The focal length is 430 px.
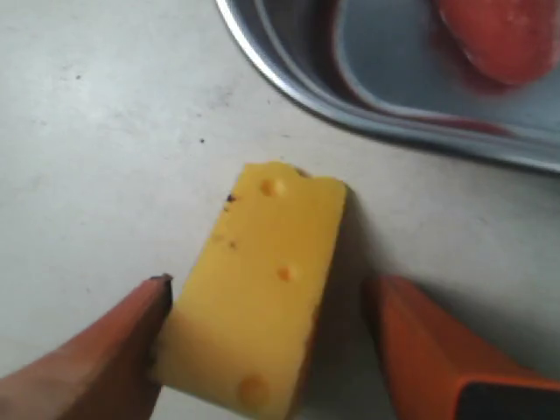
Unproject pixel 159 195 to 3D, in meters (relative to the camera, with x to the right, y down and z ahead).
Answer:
(-0.040, 0.001, 0.144)

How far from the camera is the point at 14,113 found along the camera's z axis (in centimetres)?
16.1

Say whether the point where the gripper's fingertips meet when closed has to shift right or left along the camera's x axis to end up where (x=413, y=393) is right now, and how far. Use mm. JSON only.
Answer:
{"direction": "right", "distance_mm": 29}

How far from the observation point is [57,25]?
0.155 meters

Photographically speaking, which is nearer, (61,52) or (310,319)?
(310,319)

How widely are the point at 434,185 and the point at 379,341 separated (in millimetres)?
46

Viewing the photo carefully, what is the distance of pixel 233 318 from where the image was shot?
98mm

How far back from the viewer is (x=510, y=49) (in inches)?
4.18

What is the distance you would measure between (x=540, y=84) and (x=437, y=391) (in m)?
0.082

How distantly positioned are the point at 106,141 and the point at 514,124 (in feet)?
0.416

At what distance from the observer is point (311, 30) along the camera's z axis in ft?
0.396

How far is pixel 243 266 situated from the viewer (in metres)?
0.106

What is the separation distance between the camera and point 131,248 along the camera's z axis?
14.7cm

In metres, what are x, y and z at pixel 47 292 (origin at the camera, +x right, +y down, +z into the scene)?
(-0.083, 0.036, 0.156)

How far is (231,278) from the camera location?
104 mm

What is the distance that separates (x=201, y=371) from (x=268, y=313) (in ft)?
0.061

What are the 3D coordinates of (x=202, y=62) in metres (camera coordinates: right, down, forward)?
(-0.025, -0.042, 0.141)

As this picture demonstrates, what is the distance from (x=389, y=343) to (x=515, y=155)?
0.063 meters

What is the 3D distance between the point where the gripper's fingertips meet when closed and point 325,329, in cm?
2.0

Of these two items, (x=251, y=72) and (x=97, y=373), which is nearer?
(x=97, y=373)

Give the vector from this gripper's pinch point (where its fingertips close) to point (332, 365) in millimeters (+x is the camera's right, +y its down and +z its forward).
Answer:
(17, 20, 9)

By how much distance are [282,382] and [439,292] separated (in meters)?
0.056

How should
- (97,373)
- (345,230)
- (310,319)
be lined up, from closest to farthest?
1. (97,373)
2. (310,319)
3. (345,230)

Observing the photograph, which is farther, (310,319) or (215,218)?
(215,218)

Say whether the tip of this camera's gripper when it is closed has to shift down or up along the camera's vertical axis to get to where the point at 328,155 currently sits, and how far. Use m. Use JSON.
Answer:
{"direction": "up", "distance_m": 0.043}

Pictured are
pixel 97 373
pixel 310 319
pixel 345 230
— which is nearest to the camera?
pixel 97 373

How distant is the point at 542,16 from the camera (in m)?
0.101
